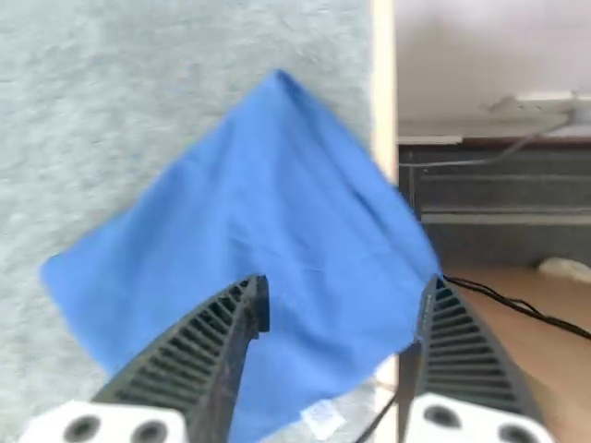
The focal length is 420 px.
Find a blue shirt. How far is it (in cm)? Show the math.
Position in the image: (269, 240)
Endpoints: (162, 174), (345, 392)
Apparent span = √((345 - 162)² + (392 - 174)²) = 285 px
True span ≈ 16.5 cm
Depth = focal length · true span / apparent span = 420 · 16.5 / 285 = 24.3 cm
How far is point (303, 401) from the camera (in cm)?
24.2
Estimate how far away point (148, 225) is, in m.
0.251
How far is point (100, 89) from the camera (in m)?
0.261
